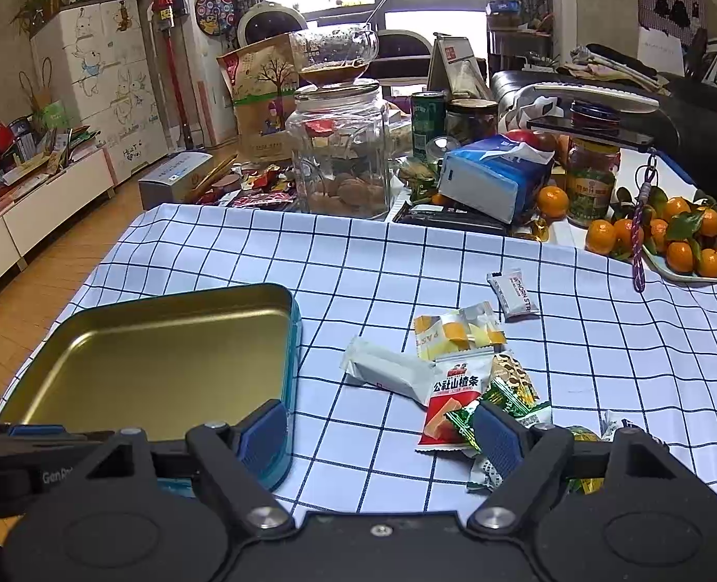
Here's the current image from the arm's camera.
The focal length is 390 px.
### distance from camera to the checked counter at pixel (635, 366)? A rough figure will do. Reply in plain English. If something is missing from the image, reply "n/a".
Approximately 27 centimeters.

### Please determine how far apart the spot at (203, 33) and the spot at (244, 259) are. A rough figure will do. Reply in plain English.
Approximately 242 centimeters.

